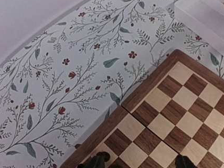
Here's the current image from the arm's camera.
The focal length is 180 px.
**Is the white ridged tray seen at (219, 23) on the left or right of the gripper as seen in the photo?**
right

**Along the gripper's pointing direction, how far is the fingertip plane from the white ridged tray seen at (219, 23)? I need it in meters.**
0.322 meters

